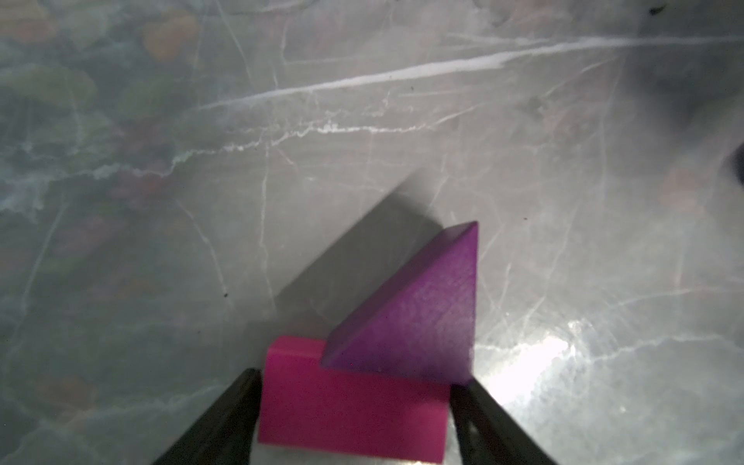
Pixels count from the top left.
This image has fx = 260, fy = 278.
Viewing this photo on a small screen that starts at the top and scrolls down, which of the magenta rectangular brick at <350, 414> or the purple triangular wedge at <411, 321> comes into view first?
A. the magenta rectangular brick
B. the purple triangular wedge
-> B
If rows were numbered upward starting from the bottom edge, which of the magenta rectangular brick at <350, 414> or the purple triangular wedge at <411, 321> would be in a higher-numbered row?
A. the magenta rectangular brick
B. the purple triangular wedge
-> B
